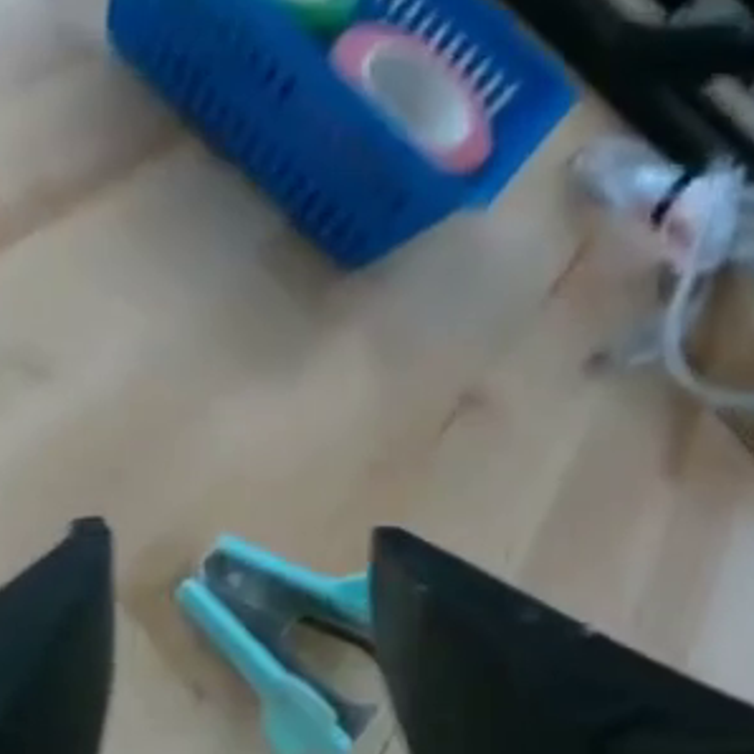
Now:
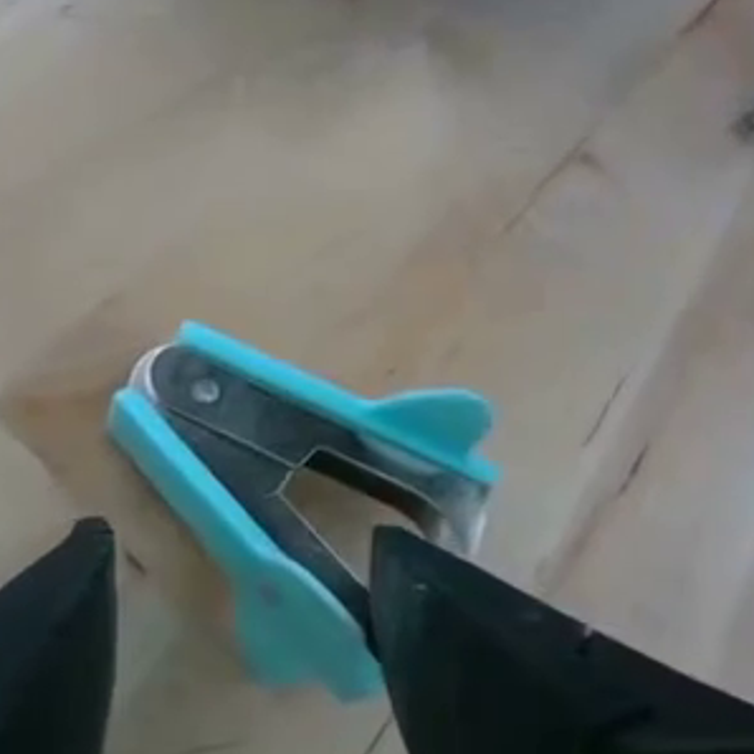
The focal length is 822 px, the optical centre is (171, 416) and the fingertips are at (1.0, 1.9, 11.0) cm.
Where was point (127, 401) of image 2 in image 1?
[191, 585]
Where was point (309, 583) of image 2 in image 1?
[306, 687]
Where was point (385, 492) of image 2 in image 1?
[348, 635]
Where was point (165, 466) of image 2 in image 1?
[217, 626]
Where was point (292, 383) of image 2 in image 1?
[286, 571]
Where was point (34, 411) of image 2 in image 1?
[134, 598]
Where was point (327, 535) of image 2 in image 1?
[316, 664]
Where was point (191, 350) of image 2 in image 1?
[224, 553]
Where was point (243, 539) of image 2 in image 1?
[266, 667]
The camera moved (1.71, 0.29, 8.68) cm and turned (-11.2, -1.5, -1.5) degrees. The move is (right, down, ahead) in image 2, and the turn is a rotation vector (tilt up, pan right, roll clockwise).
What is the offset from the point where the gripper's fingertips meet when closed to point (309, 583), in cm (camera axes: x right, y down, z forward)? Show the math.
In image 1: (306, 687)
Lens distortion: small
Without the rotation = (306, 687) rotated by (11.2, 1.5, 1.5) degrees = (317, 522)
Disparity in y = 522 - 583 = -61 px
Pixels from centre = 522 - 416 = 106 px
Depth = (focal length × move down - pixels from centre × move ahead) / disparity = (822 × 0.29 - 106 × 8.68) / (-61) = (238.38 - 920.08) / (-61) = -681.7 / (-61) = 11.2 cm
Right of the camera = (x - centre x) × depth / focal length = (309 - 171) × 11.2 / 822 = 1.9 cm
Down from the camera = (y - centre y) × depth / focal length = (583 - 416) × 11.2 / 822 = 2.3 cm
From the fingertips = (right, down, depth) - fingertips = (1.9, 2.3, 11.2) - (1.0, 1.9, 11.0) = (0.9, 0.4, 0.2) cm
If I closed now, would that point be between the fingertips? yes
